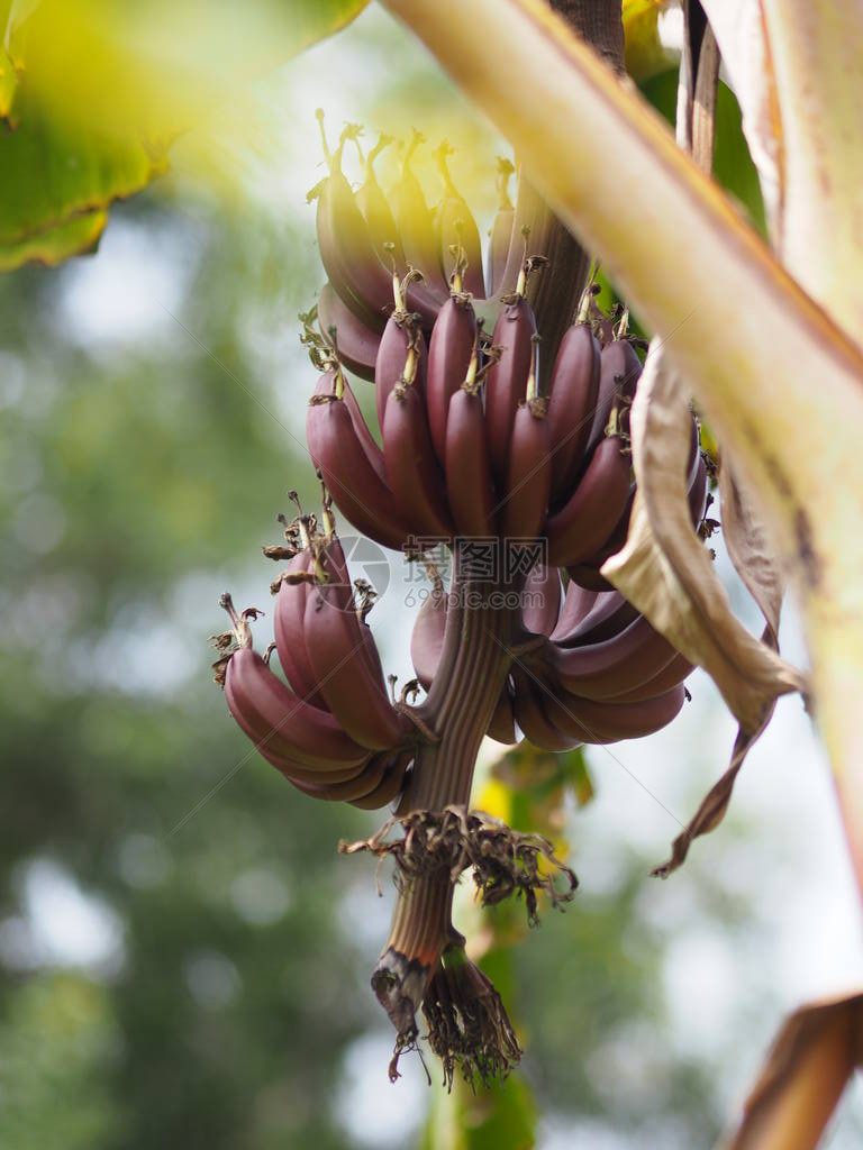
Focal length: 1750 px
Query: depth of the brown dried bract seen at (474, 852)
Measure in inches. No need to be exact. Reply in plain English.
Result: The brown dried bract seen at (474, 852) has a depth from the camera of 47 inches.
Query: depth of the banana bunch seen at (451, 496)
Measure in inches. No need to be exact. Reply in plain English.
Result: The banana bunch seen at (451, 496) has a depth from the camera of 51 inches.
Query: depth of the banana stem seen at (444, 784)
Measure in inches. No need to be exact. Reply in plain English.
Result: The banana stem seen at (444, 784) has a depth from the camera of 50 inches.
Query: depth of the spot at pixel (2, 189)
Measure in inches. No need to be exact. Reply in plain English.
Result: The spot at pixel (2, 189) has a depth from the camera of 69 inches.
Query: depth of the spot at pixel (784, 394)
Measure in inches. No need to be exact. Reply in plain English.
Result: The spot at pixel (784, 394) has a depth from the camera of 36 inches.
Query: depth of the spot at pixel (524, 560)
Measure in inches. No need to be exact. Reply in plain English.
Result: The spot at pixel (524, 560) has a depth from the camera of 52 inches.
